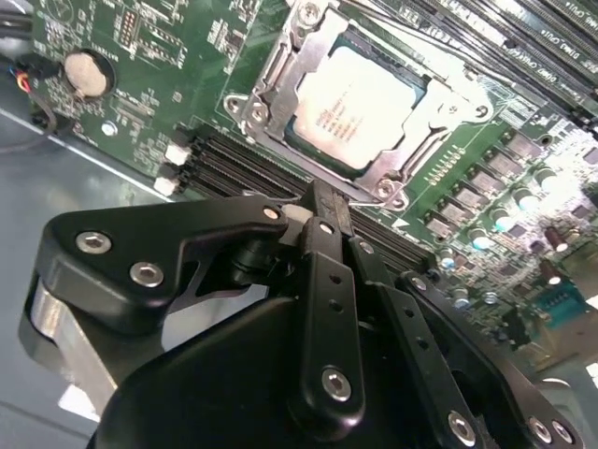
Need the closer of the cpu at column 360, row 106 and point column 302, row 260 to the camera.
Point column 302, row 260
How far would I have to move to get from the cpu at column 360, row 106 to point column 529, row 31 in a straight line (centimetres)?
6.8 cm
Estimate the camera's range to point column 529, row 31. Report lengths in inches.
5.4 in
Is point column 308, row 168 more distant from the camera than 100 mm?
Yes
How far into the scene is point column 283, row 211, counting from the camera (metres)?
0.132 m
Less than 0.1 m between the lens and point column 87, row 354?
Yes
